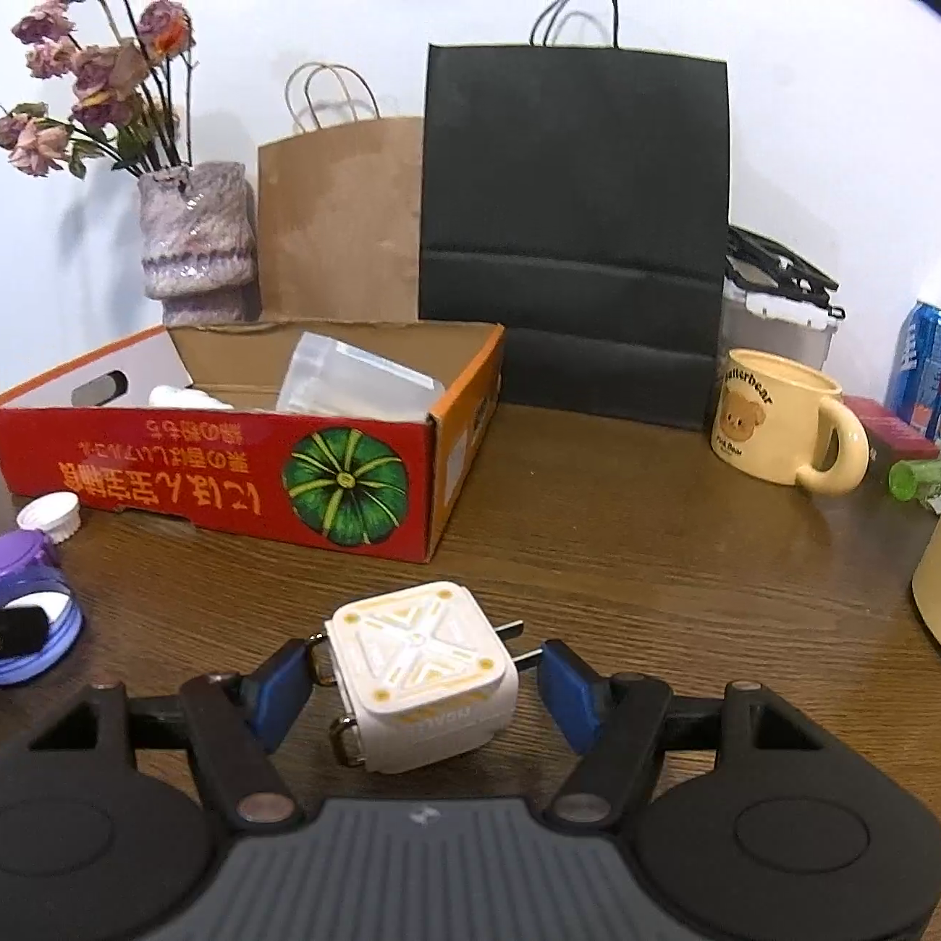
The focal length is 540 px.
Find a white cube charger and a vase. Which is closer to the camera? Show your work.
White cube charger: pixel (426, 677), depth ~ 11.8 cm
Vase: pixel (193, 211), depth ~ 45.3 cm
Compare the depths: 11.8 < 45.3
Closer: white cube charger
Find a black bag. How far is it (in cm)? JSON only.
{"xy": [575, 187], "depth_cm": 35.5}
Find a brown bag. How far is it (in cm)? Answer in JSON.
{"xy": [338, 230], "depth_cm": 47.1}
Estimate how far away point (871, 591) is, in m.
0.222
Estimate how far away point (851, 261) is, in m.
0.374
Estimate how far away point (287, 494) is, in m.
0.245
